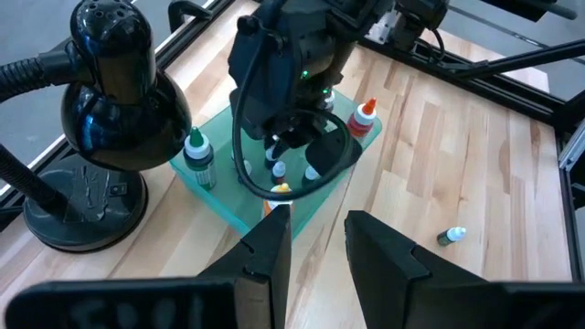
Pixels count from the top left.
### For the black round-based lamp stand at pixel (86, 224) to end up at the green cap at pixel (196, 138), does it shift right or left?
Right

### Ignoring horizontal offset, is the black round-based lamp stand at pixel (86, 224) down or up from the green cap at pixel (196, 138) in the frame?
Down

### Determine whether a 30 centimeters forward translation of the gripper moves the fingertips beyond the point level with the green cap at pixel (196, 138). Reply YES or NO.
YES

